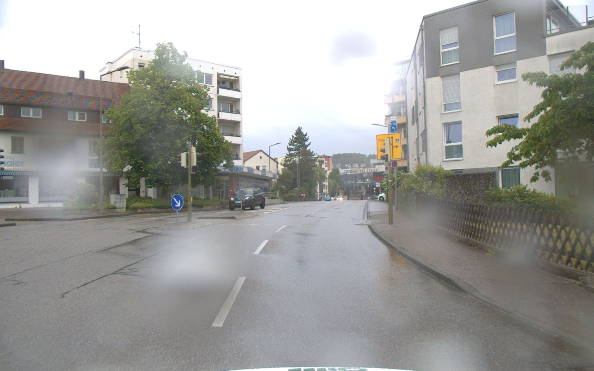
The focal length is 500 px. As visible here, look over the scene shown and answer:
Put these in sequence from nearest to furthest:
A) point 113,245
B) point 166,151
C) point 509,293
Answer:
point 509,293
point 113,245
point 166,151

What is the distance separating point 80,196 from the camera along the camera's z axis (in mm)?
40116

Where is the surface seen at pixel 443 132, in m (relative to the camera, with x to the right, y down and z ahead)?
(9.03, -3.06, 31.85)

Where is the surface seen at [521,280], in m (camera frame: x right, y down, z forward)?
(3.33, 1.41, 7.56)

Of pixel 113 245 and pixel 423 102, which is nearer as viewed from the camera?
pixel 113 245

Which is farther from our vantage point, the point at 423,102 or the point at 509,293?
the point at 423,102

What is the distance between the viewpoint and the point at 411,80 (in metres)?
44.3

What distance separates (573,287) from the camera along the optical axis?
695 cm

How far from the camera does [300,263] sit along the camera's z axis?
1012cm

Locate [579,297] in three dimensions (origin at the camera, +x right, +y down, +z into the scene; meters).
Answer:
(3.60, 1.43, 6.48)

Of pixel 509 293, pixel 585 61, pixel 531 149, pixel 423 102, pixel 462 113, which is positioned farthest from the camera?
pixel 423 102

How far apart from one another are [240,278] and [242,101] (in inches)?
2246

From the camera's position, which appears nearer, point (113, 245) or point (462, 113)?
point (113, 245)

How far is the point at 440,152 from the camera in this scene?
31.9 meters

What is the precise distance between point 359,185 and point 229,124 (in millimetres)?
37037

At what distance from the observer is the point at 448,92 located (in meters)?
31.7

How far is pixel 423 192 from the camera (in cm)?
2033

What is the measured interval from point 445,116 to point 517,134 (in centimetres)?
2046

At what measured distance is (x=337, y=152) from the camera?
30.3 m

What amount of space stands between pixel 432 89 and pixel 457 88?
1.56 meters

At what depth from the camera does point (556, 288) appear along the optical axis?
6.97m

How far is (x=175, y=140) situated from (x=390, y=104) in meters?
35.2

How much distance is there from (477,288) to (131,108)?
122 ft
